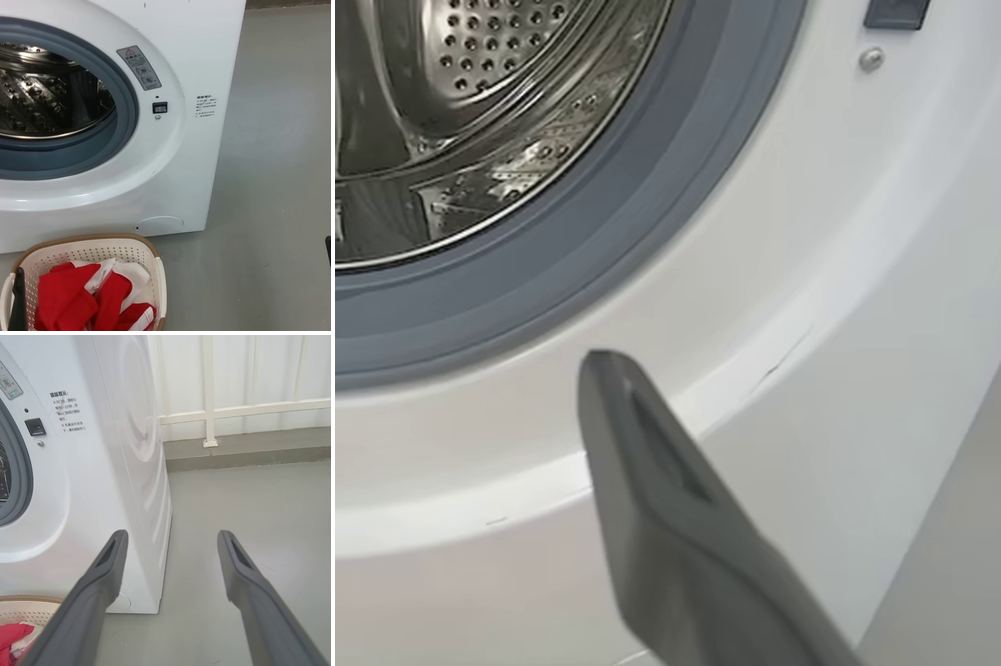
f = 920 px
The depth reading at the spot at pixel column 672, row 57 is 34.3 centimeters.
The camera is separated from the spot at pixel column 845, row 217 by 38.7 centimeters.
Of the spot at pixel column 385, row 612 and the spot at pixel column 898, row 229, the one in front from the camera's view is the spot at pixel column 898, row 229.
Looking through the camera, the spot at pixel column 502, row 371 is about 40.5 centimeters away.
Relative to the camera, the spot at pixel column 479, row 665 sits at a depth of 48.3 centimeters.
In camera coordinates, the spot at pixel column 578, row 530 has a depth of 44.1 centimeters.
